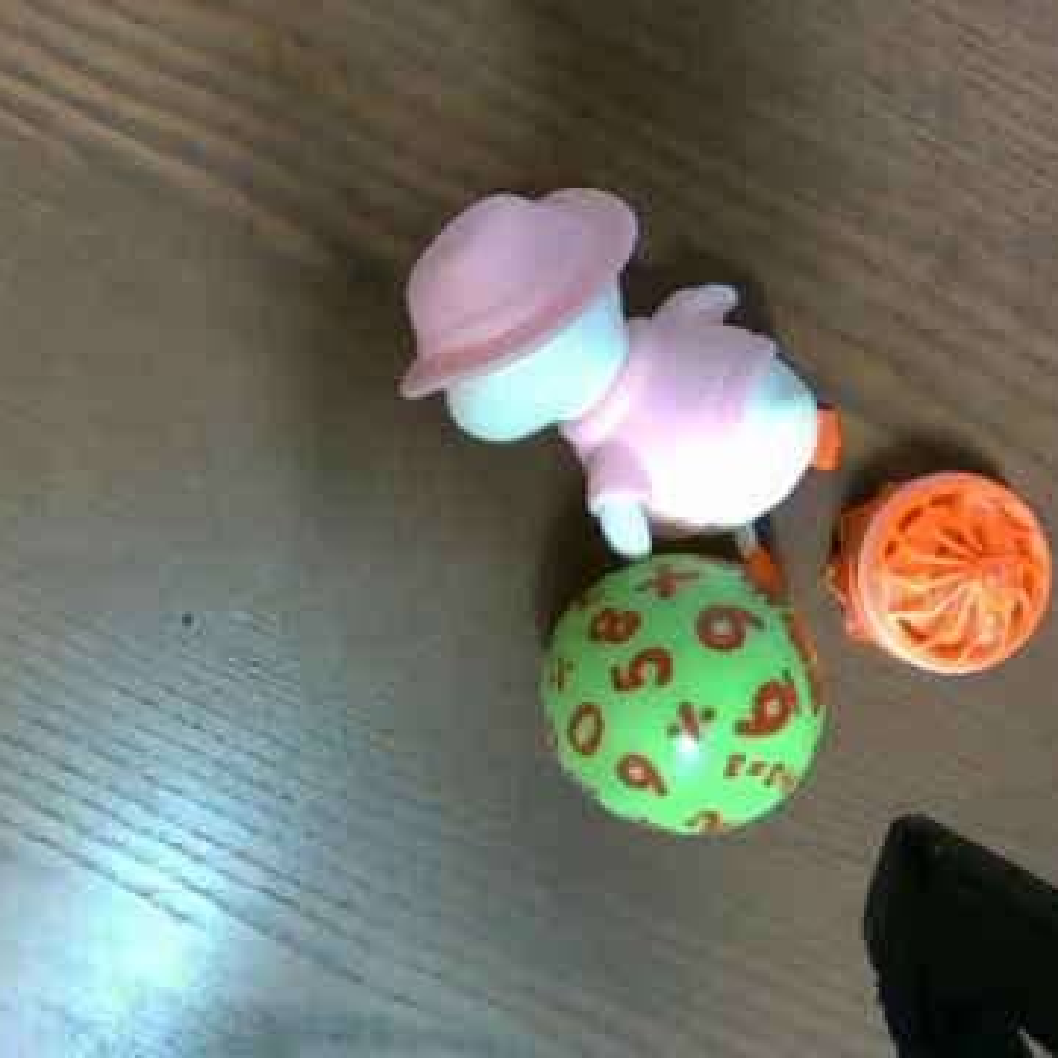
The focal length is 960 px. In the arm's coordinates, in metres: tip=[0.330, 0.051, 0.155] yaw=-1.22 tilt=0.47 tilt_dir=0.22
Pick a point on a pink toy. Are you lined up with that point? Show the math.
Pink toy: at (697, 430)
Going straight down, the gripper lands at: (352, 658)
Error right in the picture: about 0.078 m
Error up in the picture: about 0.059 m
Picture right, in the arm's axes = (cos(yaw), sin(yaw)) = (cos(-1.22), sin(-1.22)) = (0.344, -0.939)
Picture up, in the arm's axes = (-sin(yaw), cos(yaw)) = (0.939, 0.344)
Move = error right * picture right + error up * picture up = 0.078 * (0.344, -0.939) + 0.059 * (0.939, 0.344) = (0.082, -0.053) m
Goal = tip + move = (0.330, 0.051) + (0.082, -0.053) = (0.412, -0.002) m
Length of the move = sqrt(0.082^2 + (-0.053)^2) = 0.098 m
Lined up (within 0.02 m)? 0.098 >= 0.02, so no
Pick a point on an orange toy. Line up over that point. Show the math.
Orange toy: at (938, 574)
Going straight down, the gripper lands at: (352, 658)
Error right in the picture: about 0.149 m
Error up in the picture: about 0.025 m
Picture right, in the arm's axes = (cos(yaw), sin(yaw)) = (cos(-1.22), sin(-1.22)) = (0.344, -0.939)
Picture up, in the arm's axes = (-sin(yaw), cos(yaw)) = (0.939, 0.344)
Move = error right * picture right + error up * picture up = 0.149 * (0.344, -0.939) + 0.025 * (0.939, 0.344) = (0.075, -0.131) m
Goal = tip + move = (0.330, 0.051) + (0.075, -0.131) = (0.405, -0.080) m
Length of the move = sqrt(0.075^2 + (-0.131)^2) = 0.151 m
Lined up to begin with (within 0.02 m)? 0.151 >= 0.02, so no
